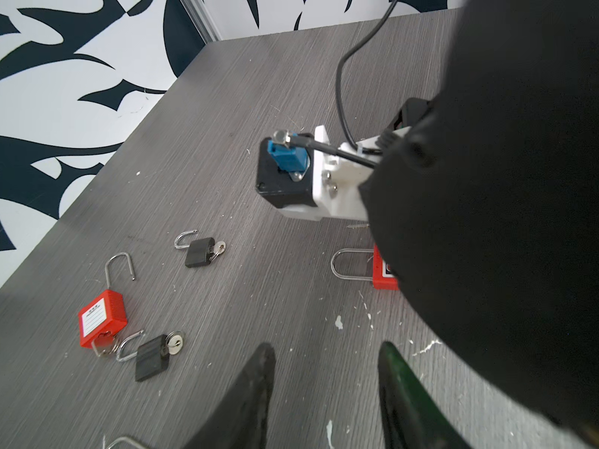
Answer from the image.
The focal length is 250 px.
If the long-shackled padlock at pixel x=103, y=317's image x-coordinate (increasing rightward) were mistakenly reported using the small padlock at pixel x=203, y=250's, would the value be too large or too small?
Too large.
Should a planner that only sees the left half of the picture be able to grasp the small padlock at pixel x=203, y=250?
Yes.
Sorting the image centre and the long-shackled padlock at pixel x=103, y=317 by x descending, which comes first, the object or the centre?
The centre.
